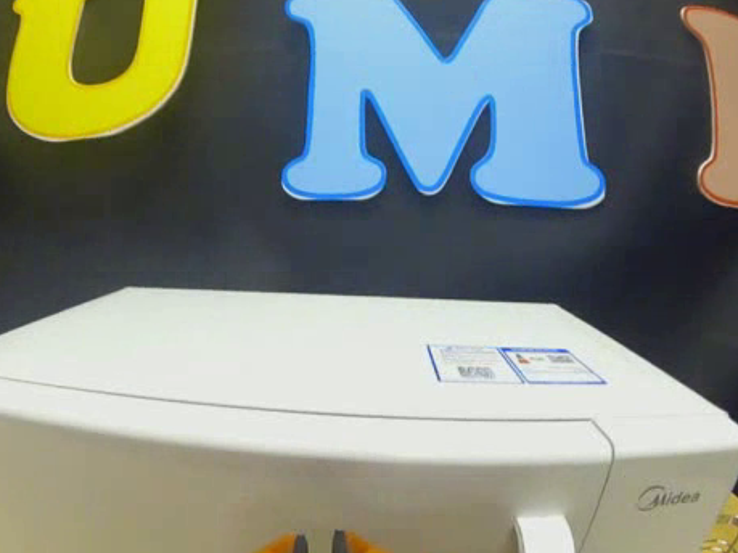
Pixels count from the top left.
**Question:** the depth at the microwave at (317,455)? Tell me briefly.
**Answer:** Maybe 15.7 centimetres.

**Question:** Measure the straight-line distance from the surface at (402,463) to the microwave at (317,455). Tell me briefly.
**Answer:** Approximately 2.7 centimetres.

**Question:** how much further back is the surface at (139,388) compared to the surface at (402,463)
Tell me briefly.
**Answer:** Approximately 3.3 centimetres.

**Question:** What's the range from the camera to the surface at (185,37)? Tell me briefly.
**Answer:** 54.3 centimetres or so.

**Question:** Next, the distance between the surface at (139,388) and the surface at (369,195). Tell me briefly.
**Answer:** ~39.8 centimetres

**Question:** camera to the surface at (650,73) distance pls
Tell me briefly.
**Answer:** That's 50.0 centimetres.

